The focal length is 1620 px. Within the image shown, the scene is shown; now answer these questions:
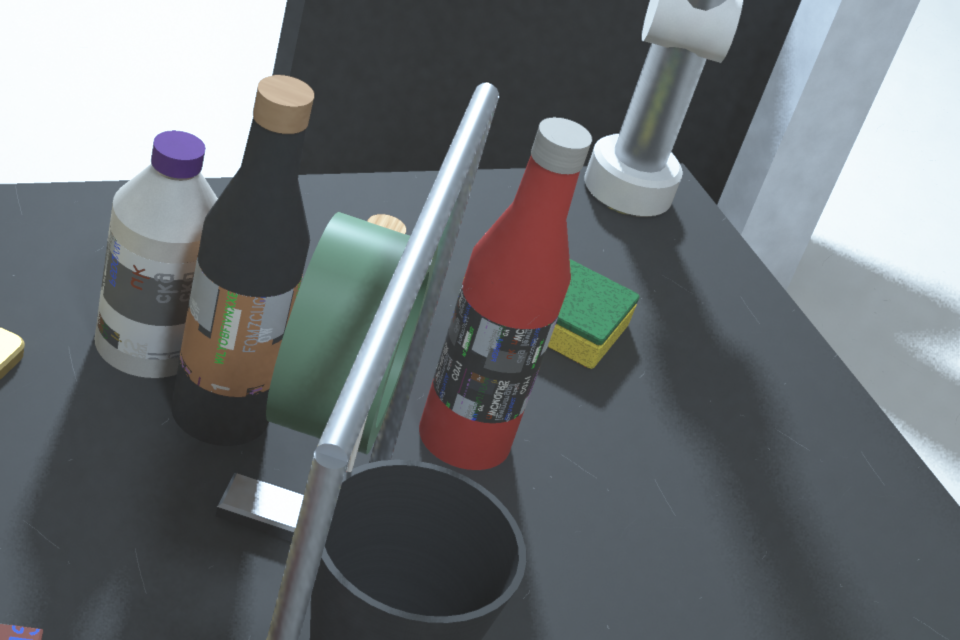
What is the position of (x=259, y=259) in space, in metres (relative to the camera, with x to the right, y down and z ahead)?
(-0.120, -0.033, 0.880)

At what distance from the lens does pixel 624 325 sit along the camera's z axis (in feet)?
3.745

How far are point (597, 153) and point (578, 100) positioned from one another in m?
0.997

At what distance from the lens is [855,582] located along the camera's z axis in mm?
1008

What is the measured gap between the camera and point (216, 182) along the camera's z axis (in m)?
1.171

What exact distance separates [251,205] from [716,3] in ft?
1.497

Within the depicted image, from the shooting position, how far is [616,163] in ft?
4.143

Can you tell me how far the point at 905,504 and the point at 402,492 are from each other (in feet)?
1.719

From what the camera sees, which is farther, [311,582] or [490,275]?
[490,275]

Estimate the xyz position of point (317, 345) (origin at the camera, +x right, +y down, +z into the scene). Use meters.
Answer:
(-0.070, 0.011, 0.698)

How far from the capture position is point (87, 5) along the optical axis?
8.344 feet

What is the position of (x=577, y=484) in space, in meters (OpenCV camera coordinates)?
(0.061, 0.103, 1.015)

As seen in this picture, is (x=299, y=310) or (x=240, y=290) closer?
(x=299, y=310)

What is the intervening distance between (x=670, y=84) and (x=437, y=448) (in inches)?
14.81

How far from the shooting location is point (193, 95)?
2.417 metres

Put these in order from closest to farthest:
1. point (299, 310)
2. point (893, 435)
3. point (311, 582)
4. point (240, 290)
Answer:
point (311, 582) < point (299, 310) < point (240, 290) < point (893, 435)

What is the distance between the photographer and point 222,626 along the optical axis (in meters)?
0.858

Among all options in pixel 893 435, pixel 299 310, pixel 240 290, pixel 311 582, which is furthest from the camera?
pixel 893 435

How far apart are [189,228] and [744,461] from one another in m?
0.399

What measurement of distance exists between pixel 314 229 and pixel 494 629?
369mm

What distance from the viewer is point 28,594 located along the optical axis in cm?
84.3

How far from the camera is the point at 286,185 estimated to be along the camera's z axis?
0.870 m

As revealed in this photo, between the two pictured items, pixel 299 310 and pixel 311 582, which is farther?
pixel 299 310
